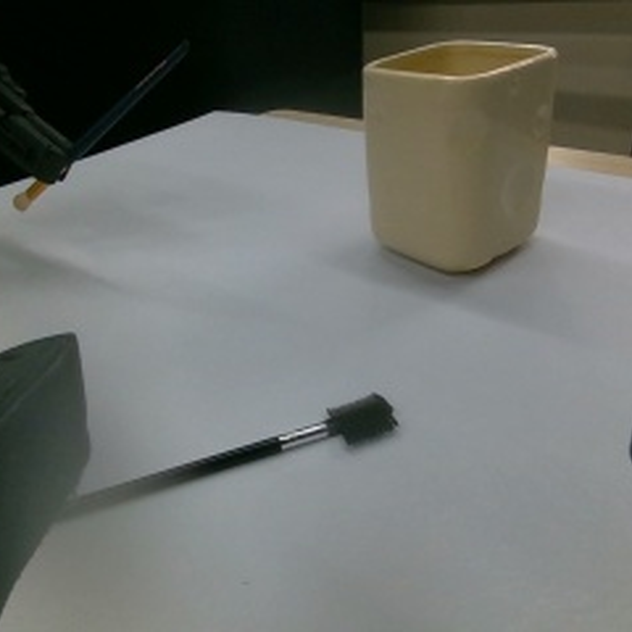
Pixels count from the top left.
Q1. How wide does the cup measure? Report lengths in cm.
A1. around 9.8 cm

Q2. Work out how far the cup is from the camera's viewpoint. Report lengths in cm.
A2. around 26.8 cm

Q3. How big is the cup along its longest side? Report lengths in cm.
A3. around 13.8 cm

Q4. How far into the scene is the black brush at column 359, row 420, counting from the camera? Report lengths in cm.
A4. around 23.9 cm

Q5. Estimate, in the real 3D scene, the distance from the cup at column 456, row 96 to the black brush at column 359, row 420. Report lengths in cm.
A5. around 15.7 cm

